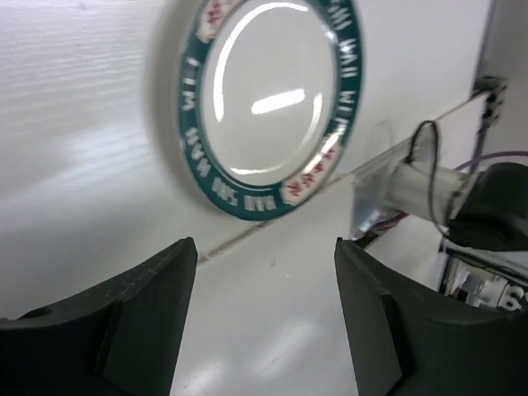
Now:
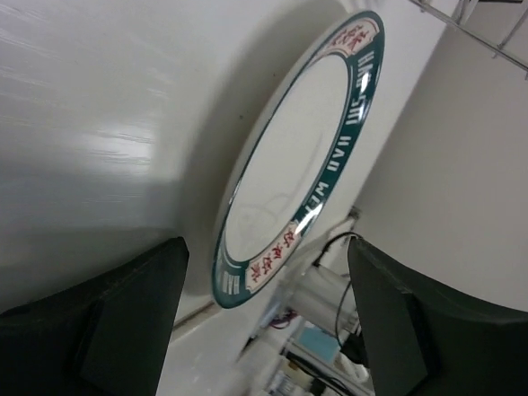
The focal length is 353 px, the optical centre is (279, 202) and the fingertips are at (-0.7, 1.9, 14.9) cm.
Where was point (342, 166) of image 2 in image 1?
[361, 68]
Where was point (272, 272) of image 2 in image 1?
[317, 184]
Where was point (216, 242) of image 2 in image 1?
[199, 183]
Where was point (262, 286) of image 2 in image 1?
[308, 197]
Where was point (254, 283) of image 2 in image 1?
[296, 197]
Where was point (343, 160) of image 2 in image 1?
[359, 62]
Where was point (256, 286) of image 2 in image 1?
[299, 199]
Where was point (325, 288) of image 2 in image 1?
[422, 181]
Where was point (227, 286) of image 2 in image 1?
[255, 205]
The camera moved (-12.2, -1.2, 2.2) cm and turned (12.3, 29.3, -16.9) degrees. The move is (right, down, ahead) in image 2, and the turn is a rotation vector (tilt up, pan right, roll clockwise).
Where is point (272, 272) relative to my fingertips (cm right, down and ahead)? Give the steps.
Same point in image 1: (317, 184)
Lens distortion: small
Without the rotation = (317, 184) rotated by (-12.3, -29.3, 16.9) degrees = (121, 247)
Shift in x = 121 - 272 = -151 px
Pixels from centre = 121 - 279 = -158 px
Depth = (focal length * move right - pixels from centre * move ahead) / shift = (353 * (-12.2) - (-158) * 2.2) / (-151) = (-4306.6 - (-347.6)) / (-151) = -3959 / (-151) = 26.2 cm
Right of the camera = (x - centre x) * depth / focal length = (272 - 279) * 26.2 / 353 = -0.5 cm
Down from the camera = (y - centre y) * depth / focal length = (272 - 202) * 26.2 / 353 = 5.2 cm
From the fingertips = (right, down, depth) - fingertips = (-0.5, 5.2, 26.2) - (-0.7, 1.9, 14.9) = (0.2, 3.3, 11.3) cm
If I closed now, would that point be between the fingertips? no
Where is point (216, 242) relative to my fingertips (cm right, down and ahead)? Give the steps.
Same point in image 1: (199, 183)
Lens distortion: small
Without the rotation = (199, 183) rotated by (-12.3, -29.3, 16.9) degrees = (-38, 203)
Shift in x = -38 - 216 = -254 px
Pixels from centre = -38 - 279 = -317 px
Depth = (focal length * move right - pixels from centre * move ahead) / shift = (353 * (-12.2) - (-317) * 2.2) / (-254) = (-4306.6 - (-697.4)) / (-254) = -3609.2 / (-254) = 14.2 cm
Right of the camera = (x - centre x) * depth / focal length = (216 - 279) * 14.2 / 353 = -2.5 cm
Down from the camera = (y - centre y) * depth / focal length = (242 - 202) * 14.2 / 353 = 1.6 cm
From the fingertips = (right, down, depth) - fingertips = (-2.5, 1.6, 14.2) - (-0.7, 1.9, 14.9) = (-1.8, -0.3, -0.7) cm
If I closed now, would that point be between the fingertips? yes
